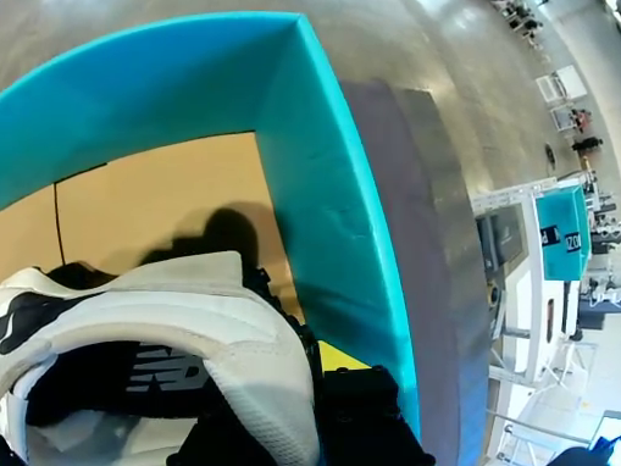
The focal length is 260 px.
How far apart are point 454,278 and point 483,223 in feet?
2.23

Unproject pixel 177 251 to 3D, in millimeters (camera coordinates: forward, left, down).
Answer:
(195, 111, 15)

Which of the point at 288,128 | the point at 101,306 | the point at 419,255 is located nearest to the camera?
the point at 101,306

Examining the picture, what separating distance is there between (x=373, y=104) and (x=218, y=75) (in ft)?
0.74

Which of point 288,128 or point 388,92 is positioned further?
point 388,92

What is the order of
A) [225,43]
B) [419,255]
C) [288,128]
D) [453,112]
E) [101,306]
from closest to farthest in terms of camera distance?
[101,306], [225,43], [288,128], [419,255], [453,112]

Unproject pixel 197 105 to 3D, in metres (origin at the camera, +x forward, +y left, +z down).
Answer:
(0.161, 0.083, -0.096)

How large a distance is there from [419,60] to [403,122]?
1.94 metres

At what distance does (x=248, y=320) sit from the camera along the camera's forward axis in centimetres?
7.8

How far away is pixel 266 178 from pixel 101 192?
15.6cm

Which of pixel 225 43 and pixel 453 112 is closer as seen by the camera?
pixel 225 43

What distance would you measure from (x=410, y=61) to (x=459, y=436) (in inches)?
84.80

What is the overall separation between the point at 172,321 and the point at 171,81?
5.59 inches

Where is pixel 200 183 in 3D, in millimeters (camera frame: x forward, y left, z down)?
(208, 95, -44)

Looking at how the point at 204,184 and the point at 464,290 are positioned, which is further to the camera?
the point at 464,290

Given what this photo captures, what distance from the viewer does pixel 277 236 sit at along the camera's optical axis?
0.23 meters

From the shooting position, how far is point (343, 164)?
11.4 centimetres

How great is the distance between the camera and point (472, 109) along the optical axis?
5.885 feet

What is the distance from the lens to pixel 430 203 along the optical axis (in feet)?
1.03

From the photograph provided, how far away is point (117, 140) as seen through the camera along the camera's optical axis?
155 millimetres

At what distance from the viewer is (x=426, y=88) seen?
1.55 m

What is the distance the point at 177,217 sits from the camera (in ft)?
0.65

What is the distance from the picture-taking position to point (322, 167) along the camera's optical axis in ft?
0.43
